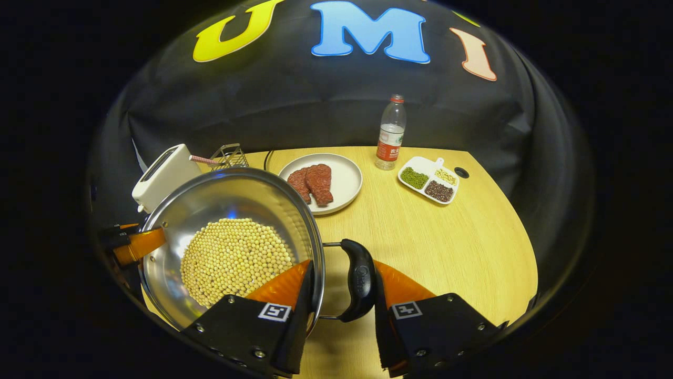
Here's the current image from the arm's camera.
Is the spot at 304,142 nearer the camera than the spot at 368,291 is?
Options: Yes | No
Answer: No
Is the spot at 232,266 nearer the camera than the spot at 344,166 is?
Options: Yes | No
Answer: Yes
Is the spot at 388,233 nearer the camera than the spot at 281,268 is?
Options: Yes | No
Answer: No
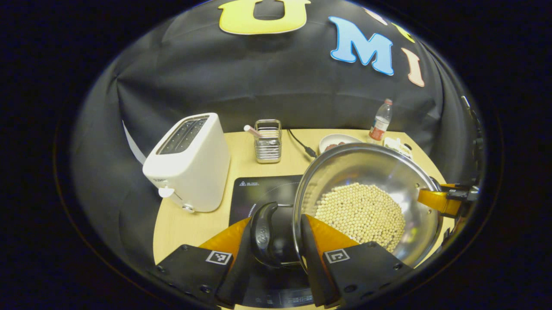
Is the spot at 265,170 nearer the camera than the spot at 293,185 is?
Options: No | Yes
Answer: No
Is the spot at 372,143 nearer the camera than the spot at 344,193 is?
Options: No | Yes
Answer: No
Is the spot at 199,198 nearer the camera than the spot at 367,207 is?
Options: No | Yes
Answer: No
